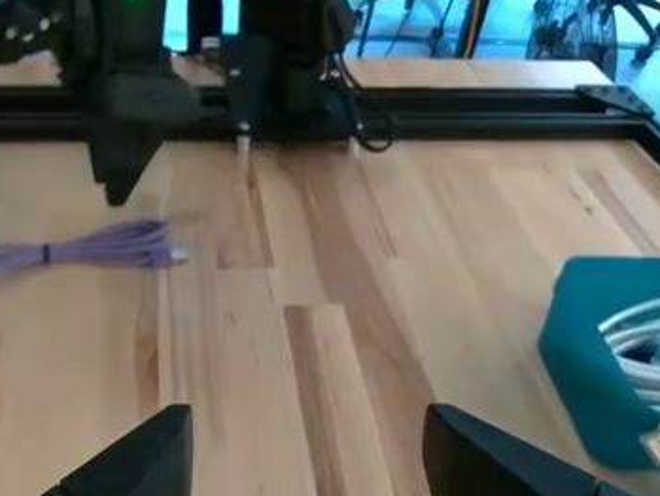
To be in line with the teal bin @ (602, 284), the fingertips should slide 20.0 centimetres to the right.
The teal bin lies ahead of the gripper tips, along the gripper axis, by 26.6 centimetres.
